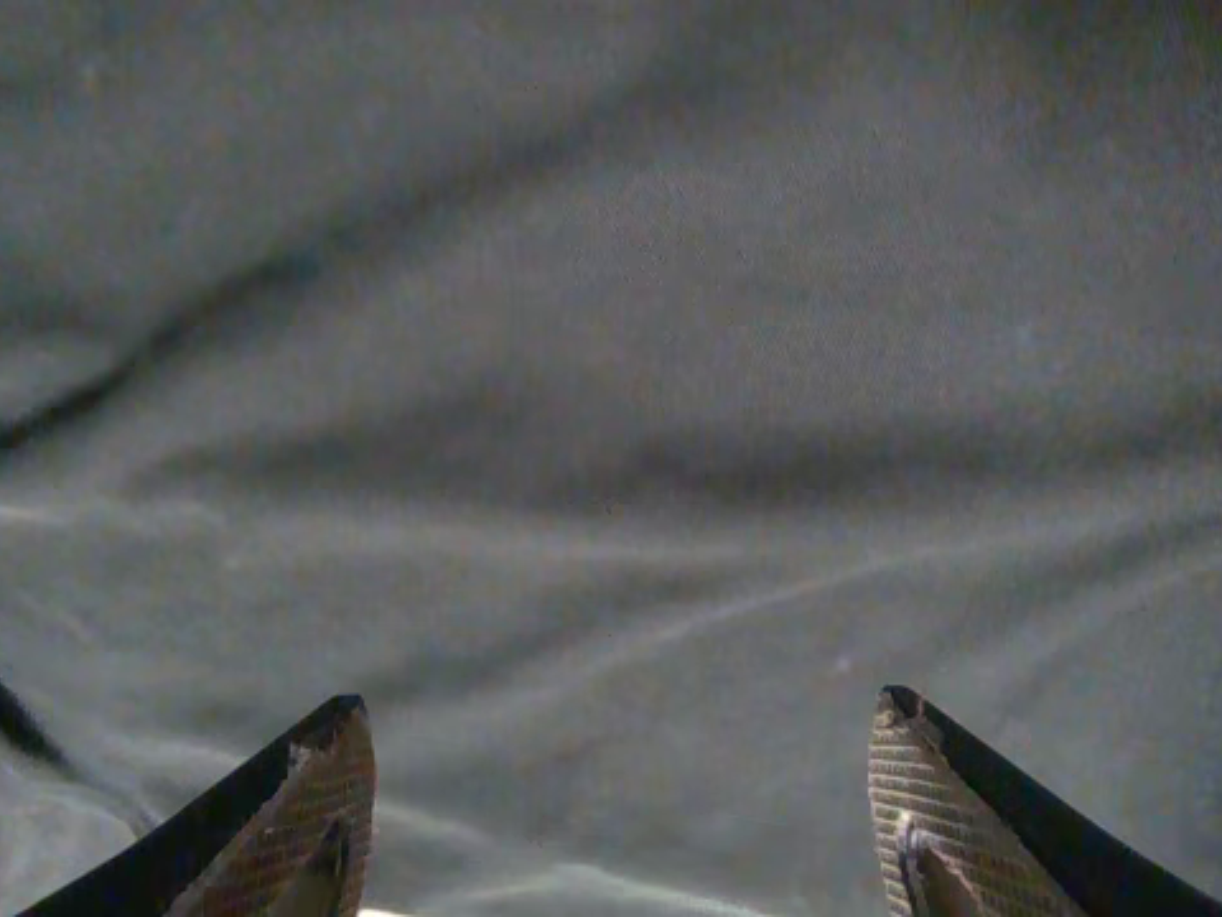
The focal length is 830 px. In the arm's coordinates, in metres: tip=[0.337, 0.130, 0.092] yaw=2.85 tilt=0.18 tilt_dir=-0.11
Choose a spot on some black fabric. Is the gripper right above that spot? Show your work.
Black fabric: at (604, 378)
Where the gripper would land: (702, 404)
Offset right in the picture ~ -0.022 m
Offset up in the picture ~ 0.005 m
Picture right, in the arm's axes = (cos(yaw), sin(yaw)) = (cos(2.85), sin(2.85)) = (-0.958, 0.287)
Picture up, in the arm's axes = (-sin(yaw), cos(yaw)) = (-0.287, -0.958)
Move = offset right * picture right + offset up * picture up = -0.022 * (-0.958, 0.287) + 0.005 * (-0.287, -0.958) = (0.020, -0.011) m
Goal = tip + move = (0.337, 0.130) + (0.020, -0.011) = (0.357, 0.119) m
Distance to move = sqrt(0.020**2 + (-0.011)**2) = 0.023 m
Lined up (within 0.02 m)? 0.023 >= 0.02, so no
